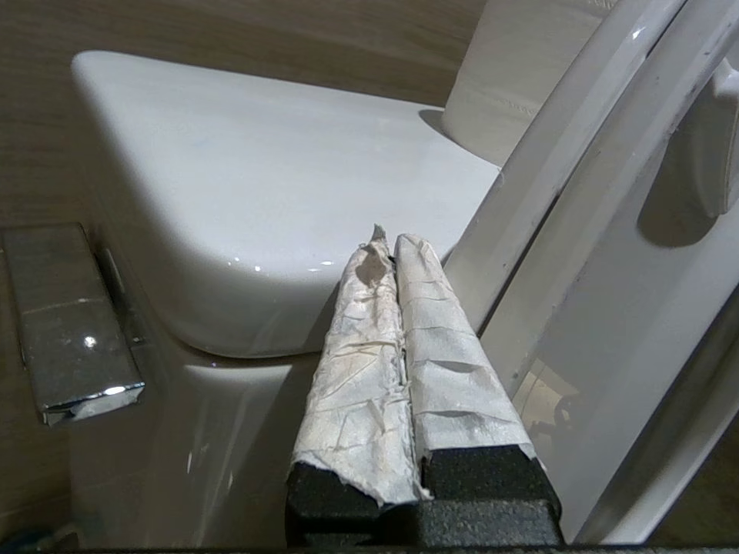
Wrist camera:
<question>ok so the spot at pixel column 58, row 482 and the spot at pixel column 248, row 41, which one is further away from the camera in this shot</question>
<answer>the spot at pixel column 58, row 482</answer>
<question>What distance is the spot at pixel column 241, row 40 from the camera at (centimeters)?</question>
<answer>34.0 centimeters</answer>
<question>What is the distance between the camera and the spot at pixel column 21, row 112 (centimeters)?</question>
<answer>28.8 centimeters</answer>
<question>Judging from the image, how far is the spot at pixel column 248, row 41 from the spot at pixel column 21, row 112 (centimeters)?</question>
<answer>15.3 centimeters</answer>
